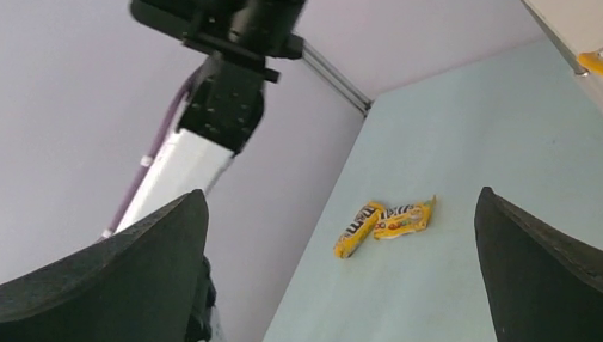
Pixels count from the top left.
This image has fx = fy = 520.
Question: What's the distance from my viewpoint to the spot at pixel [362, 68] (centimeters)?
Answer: 119.9cm

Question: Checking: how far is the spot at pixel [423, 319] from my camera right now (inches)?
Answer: 28.8in

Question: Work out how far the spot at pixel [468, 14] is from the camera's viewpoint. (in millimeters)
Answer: 922mm

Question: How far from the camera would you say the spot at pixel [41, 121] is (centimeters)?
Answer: 91.4cm

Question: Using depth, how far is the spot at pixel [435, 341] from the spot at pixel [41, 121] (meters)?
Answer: 0.734m

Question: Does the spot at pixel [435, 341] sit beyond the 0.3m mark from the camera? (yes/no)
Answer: Yes

